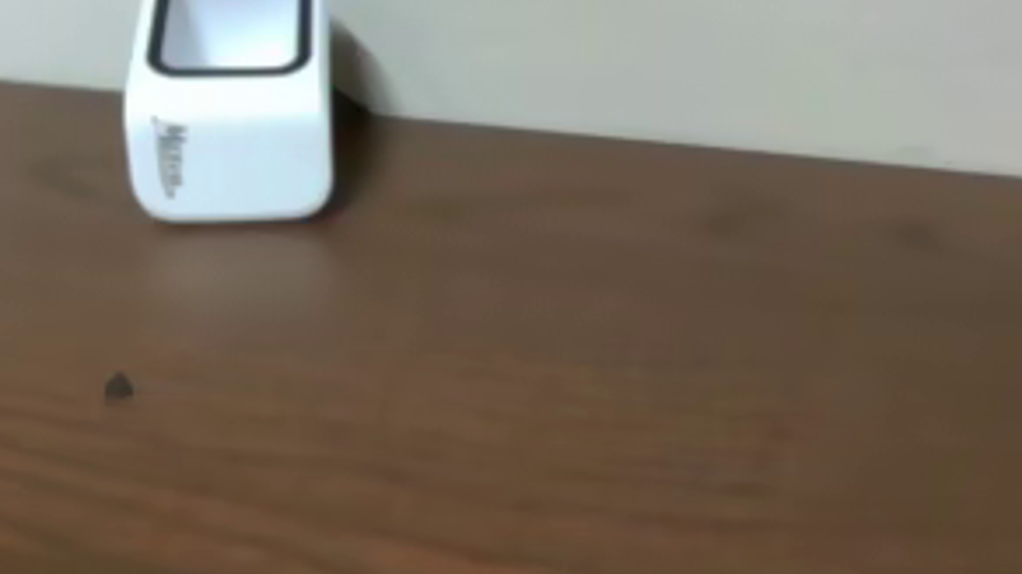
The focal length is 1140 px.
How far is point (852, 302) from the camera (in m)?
0.478
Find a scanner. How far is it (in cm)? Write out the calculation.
Pixel: (236, 92)
Opposite edges: (124, 94), (337, 94)
Size in pixels = 337 - 124 = 213 px
Physical size ≈ 8.8 cm
Distance = focal length × physical size / size in pixels = 1140 × 8.8 / 213 = 47.1 cm
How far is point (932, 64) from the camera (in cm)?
55.1
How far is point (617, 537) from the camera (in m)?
0.353
